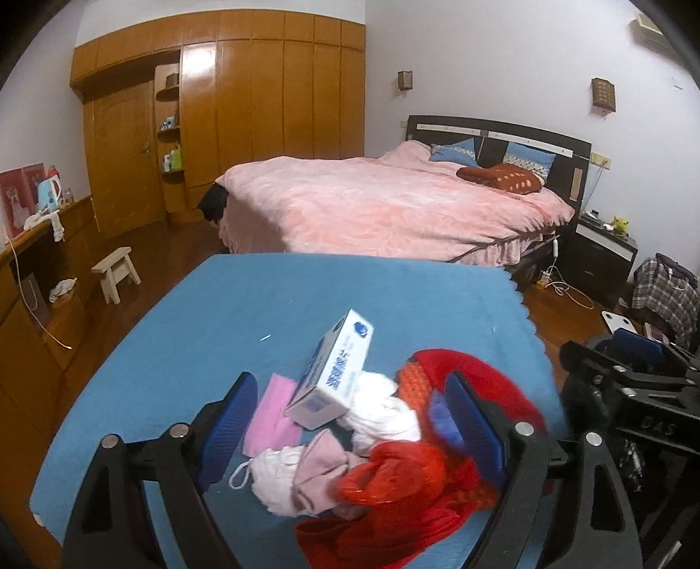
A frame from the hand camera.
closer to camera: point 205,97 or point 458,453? point 458,453
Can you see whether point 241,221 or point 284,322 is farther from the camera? point 241,221
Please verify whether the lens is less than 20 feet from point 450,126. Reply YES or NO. YES
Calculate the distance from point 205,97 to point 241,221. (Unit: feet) about 7.1 feet
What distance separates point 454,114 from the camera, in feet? about 7.1 feet
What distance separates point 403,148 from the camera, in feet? about 7.7 feet
